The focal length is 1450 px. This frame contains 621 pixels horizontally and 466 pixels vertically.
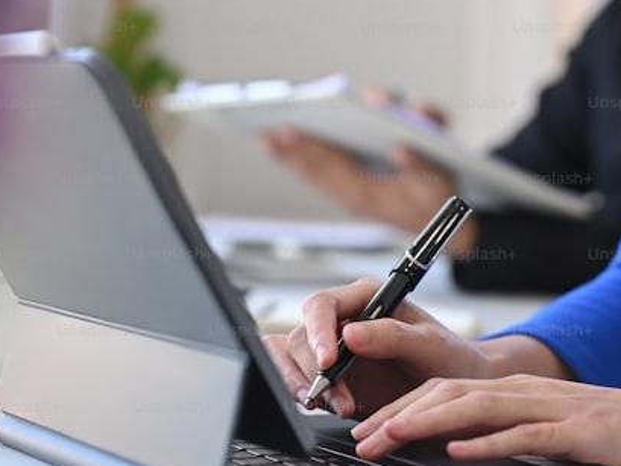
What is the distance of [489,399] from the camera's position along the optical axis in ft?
2.74

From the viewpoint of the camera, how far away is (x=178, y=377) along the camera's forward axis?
0.71 m

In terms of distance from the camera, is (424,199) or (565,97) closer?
(424,199)

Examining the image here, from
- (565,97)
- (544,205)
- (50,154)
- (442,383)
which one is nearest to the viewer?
(50,154)

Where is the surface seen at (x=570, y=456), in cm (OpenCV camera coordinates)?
(15, 13, 84)

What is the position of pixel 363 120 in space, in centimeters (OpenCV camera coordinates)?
(7, -15, 196)

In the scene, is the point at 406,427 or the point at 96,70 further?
the point at 406,427

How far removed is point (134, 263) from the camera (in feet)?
2.25

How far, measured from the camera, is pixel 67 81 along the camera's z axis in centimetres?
59

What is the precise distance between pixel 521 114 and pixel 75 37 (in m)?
1.51

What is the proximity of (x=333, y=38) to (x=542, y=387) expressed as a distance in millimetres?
3028

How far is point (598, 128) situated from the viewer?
2589mm

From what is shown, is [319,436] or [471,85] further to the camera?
[471,85]

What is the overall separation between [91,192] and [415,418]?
267 mm

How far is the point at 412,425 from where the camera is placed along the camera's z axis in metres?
0.83

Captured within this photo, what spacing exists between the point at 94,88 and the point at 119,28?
7.19 feet

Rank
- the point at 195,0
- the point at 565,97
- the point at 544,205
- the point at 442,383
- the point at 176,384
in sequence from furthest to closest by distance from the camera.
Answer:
the point at 195,0, the point at 565,97, the point at 544,205, the point at 442,383, the point at 176,384

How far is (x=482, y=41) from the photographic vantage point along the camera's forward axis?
3.98 m

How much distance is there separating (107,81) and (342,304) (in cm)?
43

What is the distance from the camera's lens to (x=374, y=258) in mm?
2356

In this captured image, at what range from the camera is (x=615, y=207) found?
2113 millimetres

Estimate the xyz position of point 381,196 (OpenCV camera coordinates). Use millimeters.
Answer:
(114, -58, 2303)

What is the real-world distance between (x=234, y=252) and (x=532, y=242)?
48cm
